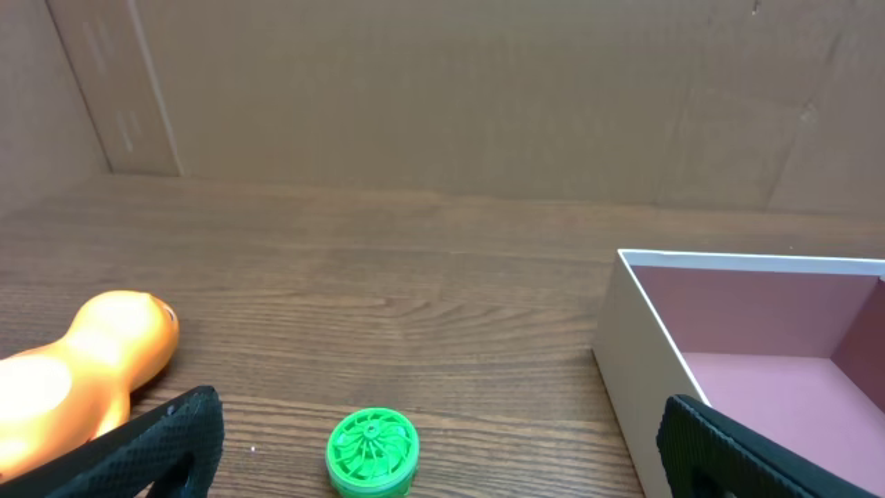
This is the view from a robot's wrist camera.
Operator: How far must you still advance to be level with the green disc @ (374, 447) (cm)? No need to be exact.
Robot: 10 centimetres ahead.
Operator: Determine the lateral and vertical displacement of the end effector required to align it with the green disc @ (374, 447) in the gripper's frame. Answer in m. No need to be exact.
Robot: Move the gripper 0.04 metres to the left and 0.13 metres down.
